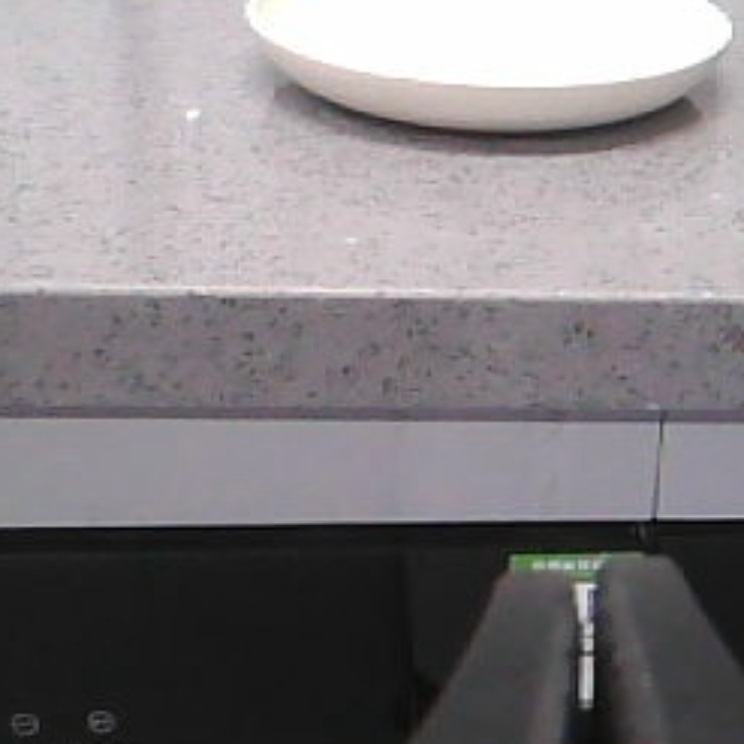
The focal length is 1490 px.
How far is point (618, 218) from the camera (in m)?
0.49
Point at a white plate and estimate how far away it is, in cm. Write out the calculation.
Pixel: (474, 43)
Endpoints: (266, 43), (727, 43)
Span in the image = 727 - 266 = 461 px
Physical span ~ 18.1 cm
Depth = focal length * physical span / span in the image = 1490 * 18.1 / 461 = 58.5 cm
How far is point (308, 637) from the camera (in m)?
0.49
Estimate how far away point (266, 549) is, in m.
0.47
